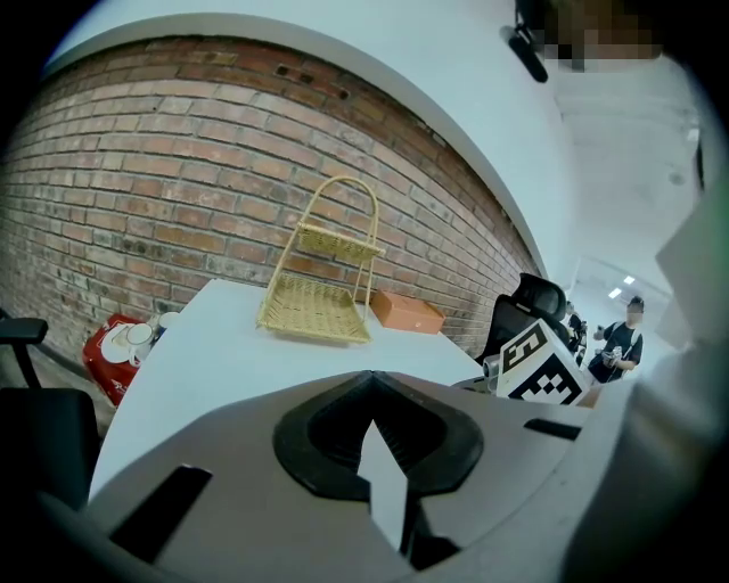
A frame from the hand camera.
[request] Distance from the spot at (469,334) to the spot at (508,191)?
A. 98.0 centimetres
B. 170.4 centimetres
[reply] A
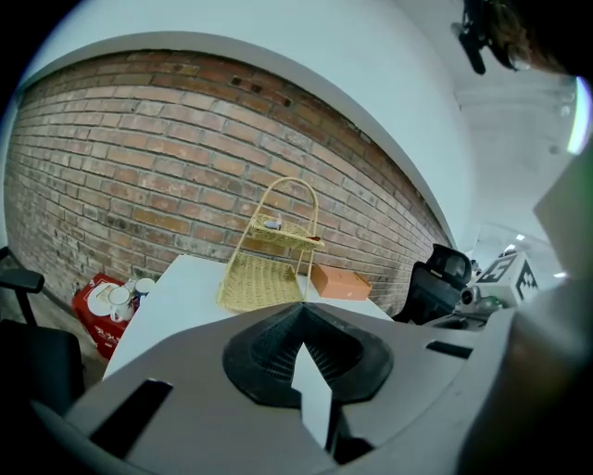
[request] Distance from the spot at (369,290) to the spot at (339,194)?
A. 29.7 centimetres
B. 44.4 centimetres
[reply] B
